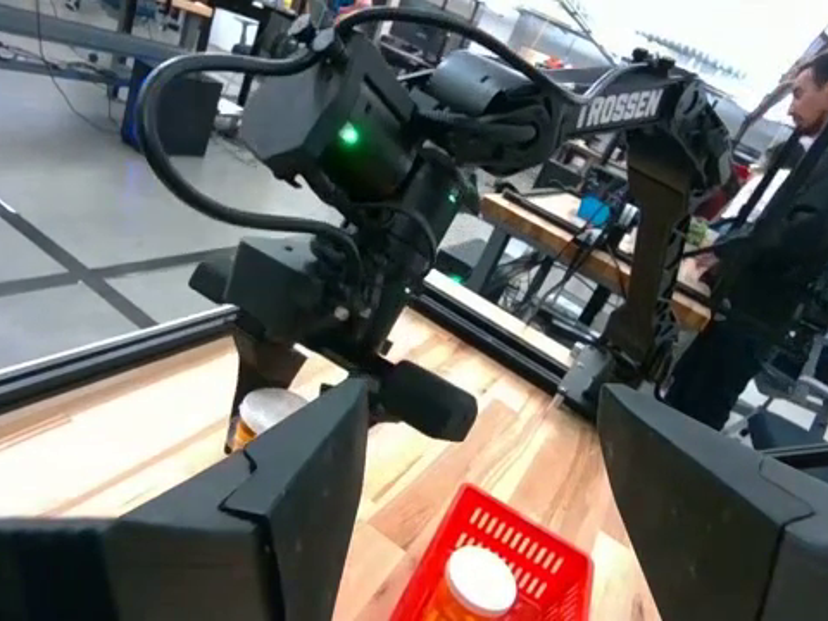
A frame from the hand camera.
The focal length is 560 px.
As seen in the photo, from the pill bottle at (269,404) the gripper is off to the right.
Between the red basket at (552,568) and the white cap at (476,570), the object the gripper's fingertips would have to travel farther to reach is the red basket.
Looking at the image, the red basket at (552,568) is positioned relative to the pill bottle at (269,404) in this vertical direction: down.
